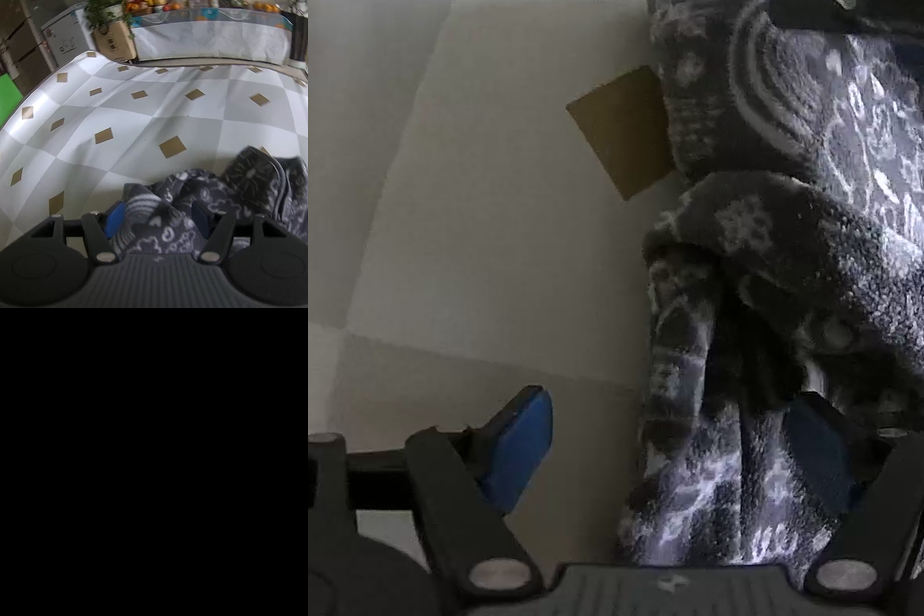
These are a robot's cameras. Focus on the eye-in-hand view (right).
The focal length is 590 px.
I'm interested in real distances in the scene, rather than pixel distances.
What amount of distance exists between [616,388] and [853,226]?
87 mm

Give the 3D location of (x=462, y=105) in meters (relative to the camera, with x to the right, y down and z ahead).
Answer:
(-0.057, -0.072, 0.203)

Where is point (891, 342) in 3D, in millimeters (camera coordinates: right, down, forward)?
(79, 11, 157)

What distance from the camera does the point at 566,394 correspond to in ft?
0.59

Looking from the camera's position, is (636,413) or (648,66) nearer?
(636,413)

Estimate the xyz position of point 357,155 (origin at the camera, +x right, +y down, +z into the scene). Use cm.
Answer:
(-9.2, -5.2, 19.2)

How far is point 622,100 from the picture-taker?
21.5 centimetres

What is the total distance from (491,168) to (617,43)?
78 millimetres

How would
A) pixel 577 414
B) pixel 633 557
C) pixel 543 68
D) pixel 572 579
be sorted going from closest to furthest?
pixel 572 579 < pixel 633 557 < pixel 577 414 < pixel 543 68

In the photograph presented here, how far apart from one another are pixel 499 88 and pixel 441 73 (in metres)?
0.02

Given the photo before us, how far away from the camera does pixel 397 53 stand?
20.6cm

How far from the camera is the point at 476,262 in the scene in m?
0.19

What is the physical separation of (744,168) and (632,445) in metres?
0.09

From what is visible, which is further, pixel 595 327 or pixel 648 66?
pixel 648 66

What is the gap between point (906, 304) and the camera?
0.16 m

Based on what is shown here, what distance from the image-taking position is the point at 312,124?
0.631 feet

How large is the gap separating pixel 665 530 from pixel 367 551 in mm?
108

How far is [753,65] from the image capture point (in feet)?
0.56

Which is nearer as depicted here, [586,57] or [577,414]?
[577,414]

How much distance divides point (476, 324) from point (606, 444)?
0.178ft

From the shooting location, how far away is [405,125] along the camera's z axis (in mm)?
198

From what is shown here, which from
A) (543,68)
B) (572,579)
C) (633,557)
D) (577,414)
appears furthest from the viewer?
(543,68)

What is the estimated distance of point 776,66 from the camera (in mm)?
168
